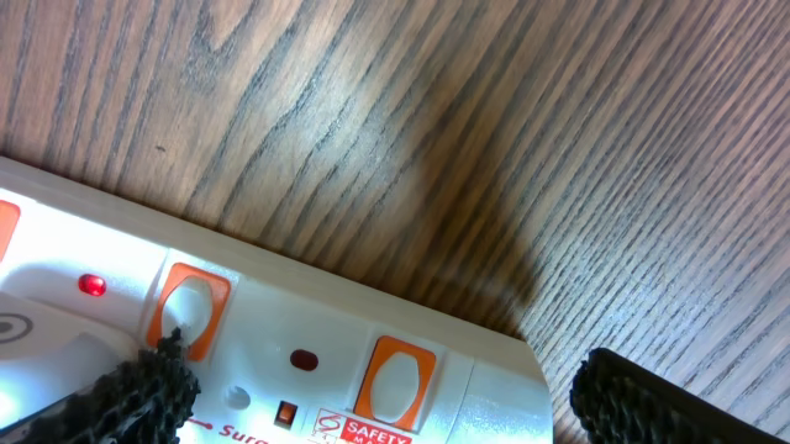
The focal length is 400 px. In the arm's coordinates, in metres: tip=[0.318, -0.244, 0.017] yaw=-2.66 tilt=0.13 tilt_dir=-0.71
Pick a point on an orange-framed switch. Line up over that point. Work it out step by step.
Orange-framed switch: at (398, 378)
Going straight down, the gripper lands at: (391, 359)
Gap right in the image ≈ 0.001 m
Gap up in the image ≈ -0.005 m
Image right, in the arm's axes = (cos(yaw), sin(yaw)) = (cos(-2.66), sin(-2.66)) = (-0.886, -0.463)
Image up, in the arm's axes = (-sin(yaw), cos(yaw)) = (0.463, -0.886)
Move = gap right · image right + gap up · image up = 0.001 · (-0.886, -0.463) + (-0.005) · (0.463, -0.886) = (-0.003, 0.004) m
New position = tip + move = (0.318, -0.244) + (-0.003, 0.004) = (0.315, -0.240) m
Length of the move = √((-0.003)² + 0.004²) = 0.005 m
Lined up before the move (within 0.02 m)? 0.005 < 0.02, so yes
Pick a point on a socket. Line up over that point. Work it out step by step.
Socket: at (495, 382)
Going straight down, the gripper lands at: (391, 359)
Gap right in the image ≈ 0.025 m
Gap up in the image ≈ -0.006 m
Image right, in the arm's axes = (cos(yaw), sin(yaw)) = (cos(-2.66), sin(-2.66)) = (-0.886, -0.463)
Image up, in the arm's axes = (-sin(yaw), cos(yaw)) = (0.463, -0.886)
Move = gap right · image right + gap up · image up = 0.025 · (-0.886, -0.463) + (-0.006) · (0.463, -0.886) = (-0.025, -0.006) m
New position = tip + move = (0.318, -0.244) + (-0.025, -0.006) = (0.293, -0.250) m
Length of the move = √((-0.025)² + (-0.006)²) = 0.026 m
Lined up before the move (within 0.02 m)? 0.026 ≥ 0.02, so no
